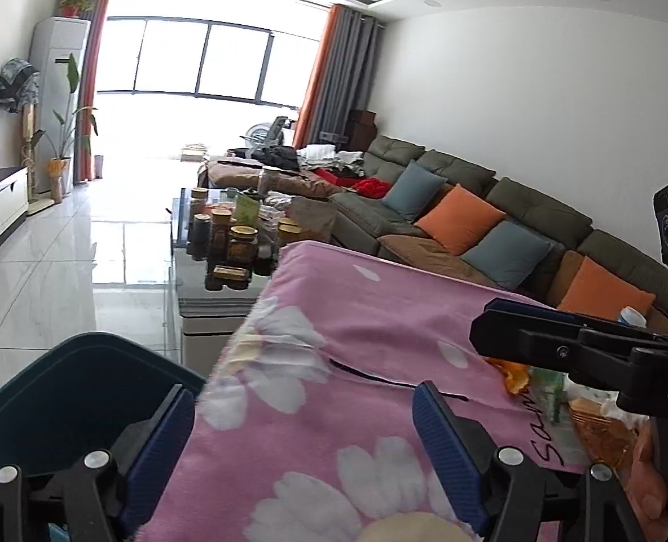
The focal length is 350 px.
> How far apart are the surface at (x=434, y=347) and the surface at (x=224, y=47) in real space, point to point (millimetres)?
I get 4944 millimetres.
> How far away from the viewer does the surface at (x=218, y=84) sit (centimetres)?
Maybe 405.0 centimetres.
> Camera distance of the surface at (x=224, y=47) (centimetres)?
Depth: 382.5 centimetres.
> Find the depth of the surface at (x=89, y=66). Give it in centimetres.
It's roughly 216.5 centimetres from the lens.
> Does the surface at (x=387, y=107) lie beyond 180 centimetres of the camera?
Yes
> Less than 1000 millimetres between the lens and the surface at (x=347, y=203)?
No
